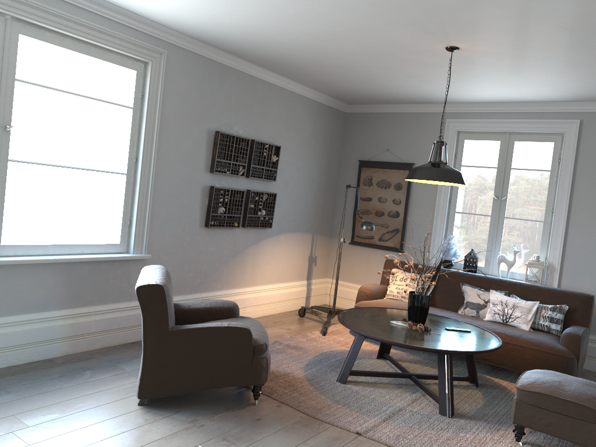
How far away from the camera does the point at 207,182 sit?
5.10 meters

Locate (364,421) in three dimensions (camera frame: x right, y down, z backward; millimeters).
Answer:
(439, 1324, -3401)

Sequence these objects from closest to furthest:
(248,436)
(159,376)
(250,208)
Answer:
(248,436) → (159,376) → (250,208)

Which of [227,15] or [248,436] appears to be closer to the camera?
[248,436]

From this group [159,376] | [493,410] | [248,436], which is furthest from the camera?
[493,410]

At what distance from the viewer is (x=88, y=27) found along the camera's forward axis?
3.88 meters

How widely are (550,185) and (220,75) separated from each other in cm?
370

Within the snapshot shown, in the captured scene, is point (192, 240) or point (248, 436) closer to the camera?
point (248, 436)

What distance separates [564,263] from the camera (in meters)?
5.48

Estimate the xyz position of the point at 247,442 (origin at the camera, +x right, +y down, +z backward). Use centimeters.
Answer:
(-29, 127, -295)

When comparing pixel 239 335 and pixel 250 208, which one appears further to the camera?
pixel 250 208

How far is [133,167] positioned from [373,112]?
354 cm

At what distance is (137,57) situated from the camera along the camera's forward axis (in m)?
4.27

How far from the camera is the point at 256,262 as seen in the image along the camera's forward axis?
5875 mm

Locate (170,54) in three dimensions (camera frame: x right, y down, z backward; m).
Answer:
(-1.12, -1.46, -4.56)

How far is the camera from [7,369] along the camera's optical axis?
142 inches

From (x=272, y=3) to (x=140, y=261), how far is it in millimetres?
2438

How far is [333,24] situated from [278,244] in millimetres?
2946

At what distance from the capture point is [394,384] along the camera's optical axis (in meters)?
4.18

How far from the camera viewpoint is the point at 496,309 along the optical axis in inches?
195

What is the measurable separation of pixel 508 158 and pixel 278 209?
270 cm

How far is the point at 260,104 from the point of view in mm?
5612

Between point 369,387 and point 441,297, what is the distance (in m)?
1.88
